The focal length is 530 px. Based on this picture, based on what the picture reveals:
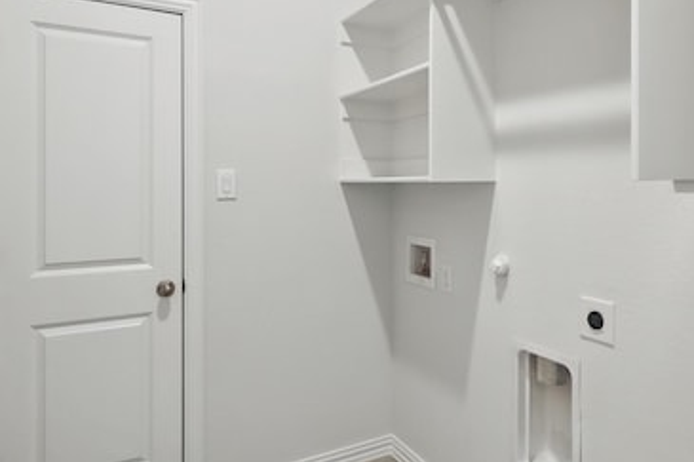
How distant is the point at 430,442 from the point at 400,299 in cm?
63

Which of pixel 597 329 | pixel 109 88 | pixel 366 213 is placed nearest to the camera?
pixel 597 329

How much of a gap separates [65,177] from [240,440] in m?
1.27

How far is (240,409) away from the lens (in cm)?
243

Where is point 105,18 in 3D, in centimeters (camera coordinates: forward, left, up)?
(208, 88, 80)

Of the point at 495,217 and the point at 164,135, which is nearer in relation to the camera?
the point at 495,217

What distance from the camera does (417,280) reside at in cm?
240

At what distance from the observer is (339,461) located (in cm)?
260

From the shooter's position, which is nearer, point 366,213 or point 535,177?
point 535,177

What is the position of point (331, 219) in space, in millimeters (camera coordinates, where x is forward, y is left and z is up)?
(2511, 53, 61)

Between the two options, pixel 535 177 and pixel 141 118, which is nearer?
pixel 535 177

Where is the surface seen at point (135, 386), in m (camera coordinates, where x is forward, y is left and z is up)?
(2.26, 0.79, -0.59)

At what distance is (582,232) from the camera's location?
4.86 ft

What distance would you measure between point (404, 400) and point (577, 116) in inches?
64.4

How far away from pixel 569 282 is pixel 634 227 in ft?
0.97

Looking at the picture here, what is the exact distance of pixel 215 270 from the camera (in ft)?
7.63

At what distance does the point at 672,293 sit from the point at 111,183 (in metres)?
1.93

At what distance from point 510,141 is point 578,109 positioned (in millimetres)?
308

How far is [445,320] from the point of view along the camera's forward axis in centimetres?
221

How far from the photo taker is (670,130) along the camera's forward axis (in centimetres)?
104

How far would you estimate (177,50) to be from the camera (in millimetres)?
2186

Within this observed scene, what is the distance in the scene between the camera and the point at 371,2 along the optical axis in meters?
2.12

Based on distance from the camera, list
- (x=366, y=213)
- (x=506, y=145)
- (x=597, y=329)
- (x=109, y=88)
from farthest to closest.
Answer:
(x=366, y=213), (x=109, y=88), (x=506, y=145), (x=597, y=329)
